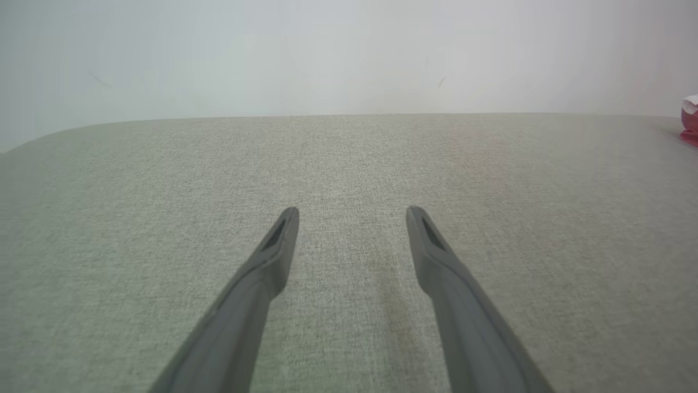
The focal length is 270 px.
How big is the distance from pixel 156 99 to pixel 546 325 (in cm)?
59.8

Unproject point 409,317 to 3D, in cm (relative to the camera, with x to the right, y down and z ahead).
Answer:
(2.9, 5.2, 12.6)

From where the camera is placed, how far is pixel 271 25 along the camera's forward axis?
1.349 feet

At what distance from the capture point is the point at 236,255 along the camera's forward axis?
0.493ft

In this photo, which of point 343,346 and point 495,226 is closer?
point 343,346

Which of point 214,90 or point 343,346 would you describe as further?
point 214,90

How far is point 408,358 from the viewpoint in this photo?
4.49 inches

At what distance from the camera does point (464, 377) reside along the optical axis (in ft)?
0.198

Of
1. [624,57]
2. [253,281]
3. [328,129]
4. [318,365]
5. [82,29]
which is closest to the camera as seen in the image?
[253,281]

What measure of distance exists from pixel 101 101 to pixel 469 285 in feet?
2.074

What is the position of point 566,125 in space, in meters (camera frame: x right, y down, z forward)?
(0.273, -0.104, 0.322)

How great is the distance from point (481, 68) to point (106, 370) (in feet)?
2.006

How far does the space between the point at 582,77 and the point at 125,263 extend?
76.1cm

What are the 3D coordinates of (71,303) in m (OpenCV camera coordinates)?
(-0.141, 0.049, 0.127)

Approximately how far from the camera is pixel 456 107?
52.5cm

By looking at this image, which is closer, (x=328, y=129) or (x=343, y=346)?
(x=343, y=346)

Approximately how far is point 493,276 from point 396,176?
0.331ft

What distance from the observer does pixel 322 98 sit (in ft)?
1.599

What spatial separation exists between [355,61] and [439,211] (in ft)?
1.245

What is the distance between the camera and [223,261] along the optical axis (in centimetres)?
14.7

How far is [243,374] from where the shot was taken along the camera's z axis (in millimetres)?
62

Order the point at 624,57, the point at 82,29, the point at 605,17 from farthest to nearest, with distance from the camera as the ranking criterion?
the point at 624,57
the point at 605,17
the point at 82,29

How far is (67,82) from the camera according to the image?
0.418m
